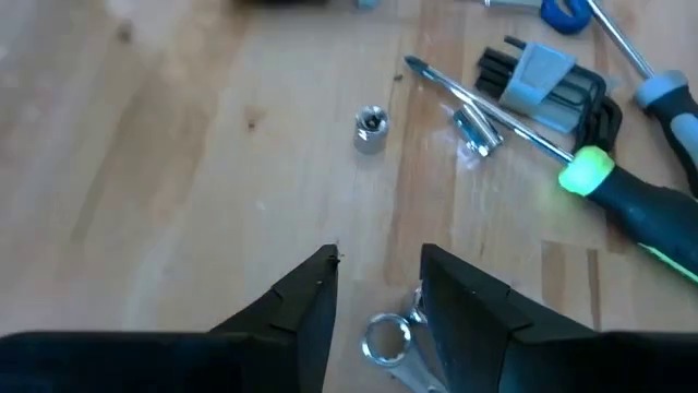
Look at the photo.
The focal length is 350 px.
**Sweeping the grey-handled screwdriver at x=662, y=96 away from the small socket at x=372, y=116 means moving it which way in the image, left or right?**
right

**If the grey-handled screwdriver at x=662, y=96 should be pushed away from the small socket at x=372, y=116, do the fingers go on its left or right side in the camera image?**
left

